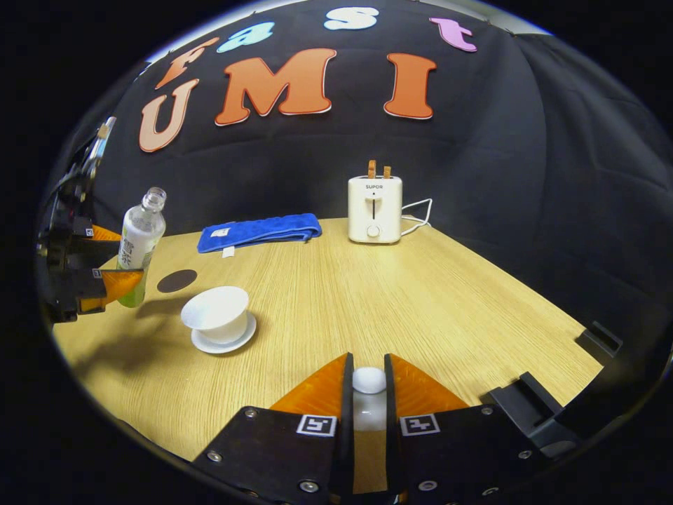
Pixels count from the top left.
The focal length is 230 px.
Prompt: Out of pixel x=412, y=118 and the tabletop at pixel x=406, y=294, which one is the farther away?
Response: That's pixel x=412, y=118.

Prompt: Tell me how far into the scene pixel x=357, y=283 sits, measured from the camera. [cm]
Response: It's 35.7cm away.

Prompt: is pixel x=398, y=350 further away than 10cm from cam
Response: yes

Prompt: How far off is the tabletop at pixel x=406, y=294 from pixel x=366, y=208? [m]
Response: That's roughly 0.265m.

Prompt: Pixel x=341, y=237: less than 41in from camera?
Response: yes

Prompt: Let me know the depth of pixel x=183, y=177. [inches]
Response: Estimated at 23.6in.

